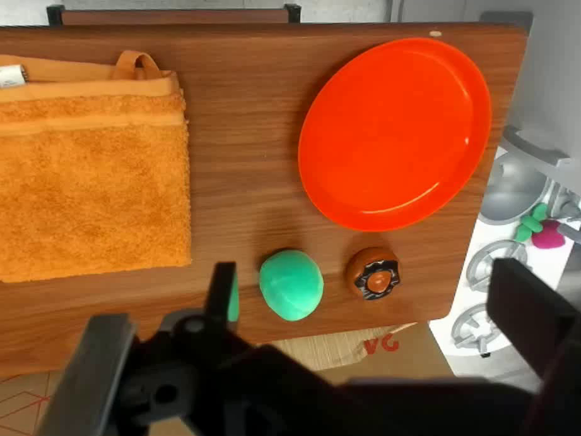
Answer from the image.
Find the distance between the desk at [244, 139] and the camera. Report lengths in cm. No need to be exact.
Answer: 41 cm.
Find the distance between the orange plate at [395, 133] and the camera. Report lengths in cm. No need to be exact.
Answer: 44 cm.
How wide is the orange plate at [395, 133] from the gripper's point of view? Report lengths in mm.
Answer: I'd estimate 188 mm.
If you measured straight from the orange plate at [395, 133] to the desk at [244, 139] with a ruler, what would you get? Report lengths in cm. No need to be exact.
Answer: Close to 14 cm.
